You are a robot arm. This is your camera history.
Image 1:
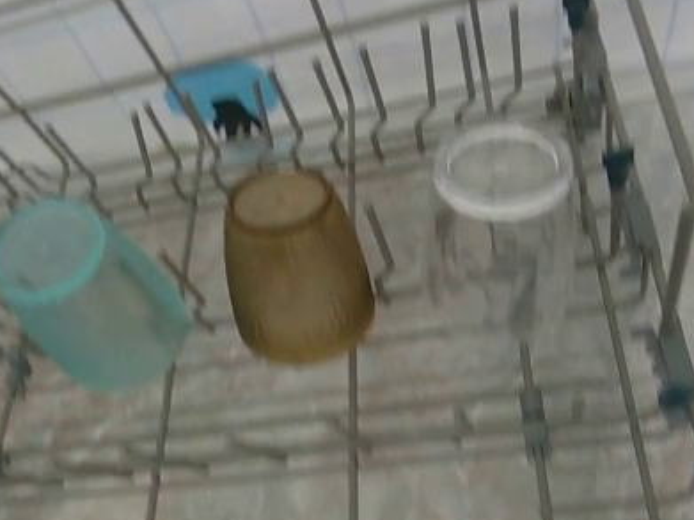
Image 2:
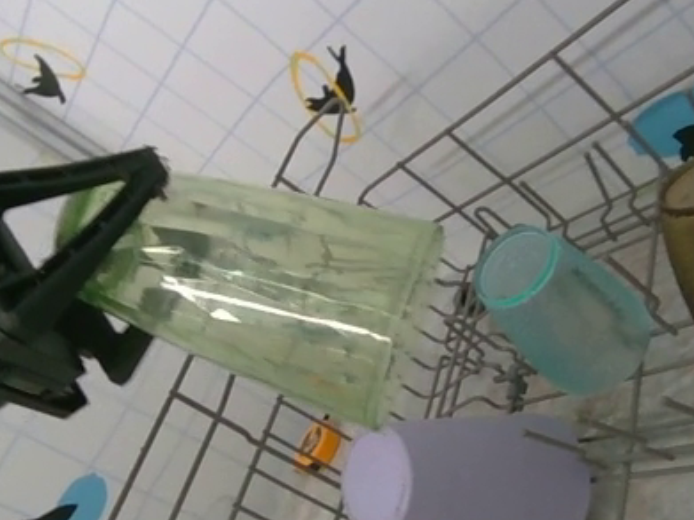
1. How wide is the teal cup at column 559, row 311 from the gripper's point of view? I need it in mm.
70
